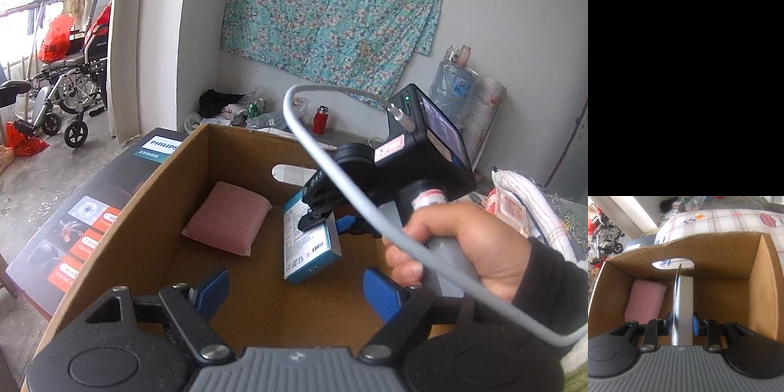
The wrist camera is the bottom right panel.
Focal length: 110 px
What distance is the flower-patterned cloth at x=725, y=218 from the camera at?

Its depth is about 29.5 cm.

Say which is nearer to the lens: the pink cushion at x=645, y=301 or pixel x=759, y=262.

Looks like pixel x=759, y=262.

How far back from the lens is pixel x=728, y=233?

11.5 cm, roughly.

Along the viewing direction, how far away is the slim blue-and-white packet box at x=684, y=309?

Looks like 12.5 cm.

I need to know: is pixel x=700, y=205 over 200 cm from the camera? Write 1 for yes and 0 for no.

0

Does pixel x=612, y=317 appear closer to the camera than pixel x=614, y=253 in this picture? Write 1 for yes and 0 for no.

1

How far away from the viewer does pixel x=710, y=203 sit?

It's 103.4 cm away.

